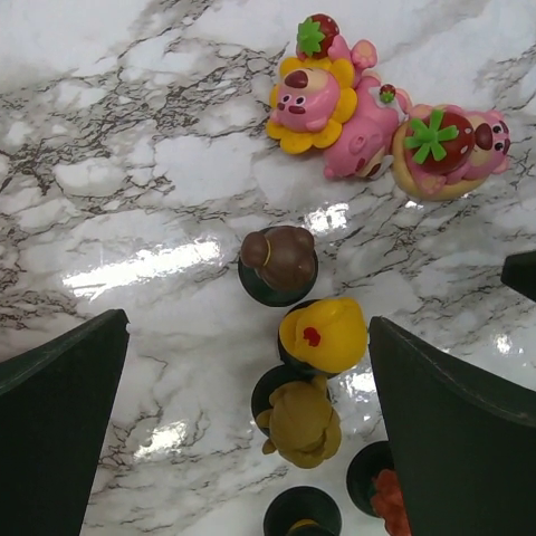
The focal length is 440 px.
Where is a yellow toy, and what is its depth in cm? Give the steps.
Position in the image: (323, 335)
Edge pixels: (323, 299), (323, 372)
Size in pixels = 372 - 299 = 73 px
True size ≈ 3.6 cm
Distance = focal length × true size / size in pixels = 440 × 3.6 / 73 = 21.7 cm
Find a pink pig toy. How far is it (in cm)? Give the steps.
Position in the image: (363, 145)
Edge pixels: (346, 176), (393, 87)
Size in pixels = √((393 - 346)² + (176 - 87)²) = 101 px
True size ≈ 5.1 cm
Distance = focal length × true size / size in pixels = 440 × 5.1 / 101 = 22.2 cm
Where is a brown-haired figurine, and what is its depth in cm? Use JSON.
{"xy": [278, 257], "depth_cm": 20.5}
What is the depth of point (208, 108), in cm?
25.8
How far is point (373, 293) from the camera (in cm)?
26.4
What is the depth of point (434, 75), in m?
0.266
